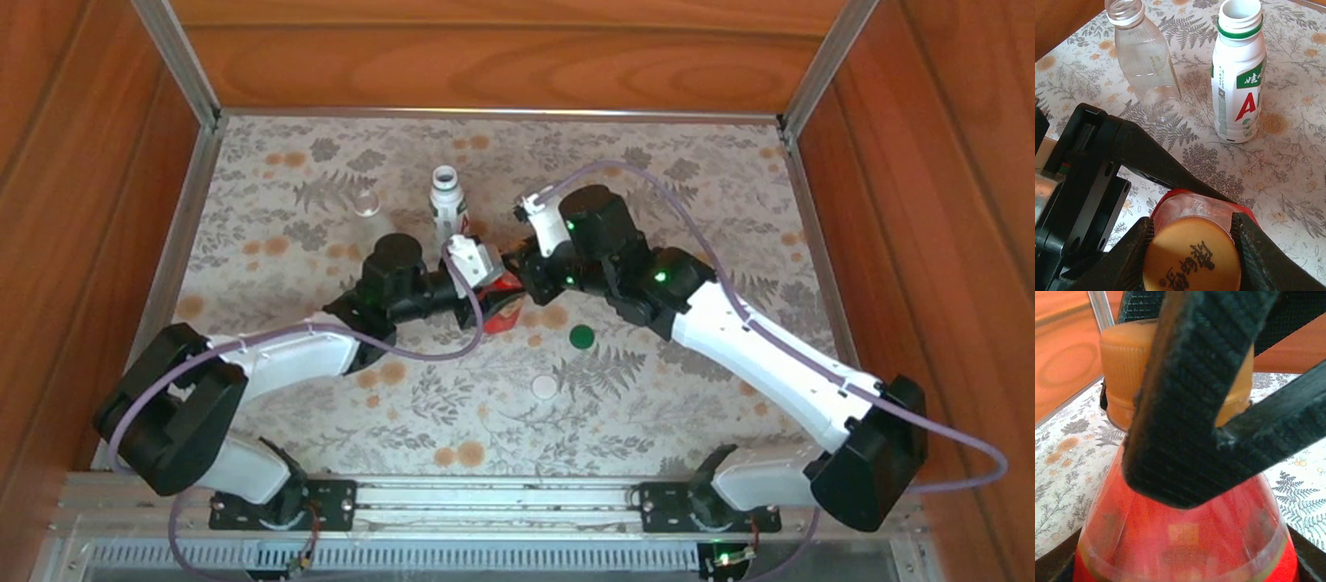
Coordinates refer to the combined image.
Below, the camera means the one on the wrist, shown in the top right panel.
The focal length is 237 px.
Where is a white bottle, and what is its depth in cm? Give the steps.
Pixel: (1236, 85)
Edges: (1211, 70), (1264, 72)
Apparent span = sqrt((1264 - 1211)**2 + (72 - 70)**2) = 53 px
Physical span ~ 5.5 cm
Depth = focal length * physical span / apparent span = 237 * 5.5 / 53 = 24.6 cm
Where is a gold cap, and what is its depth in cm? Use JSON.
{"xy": [1192, 260], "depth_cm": 7.0}
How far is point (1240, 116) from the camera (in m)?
0.296
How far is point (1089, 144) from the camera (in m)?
0.123
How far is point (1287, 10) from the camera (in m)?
0.473
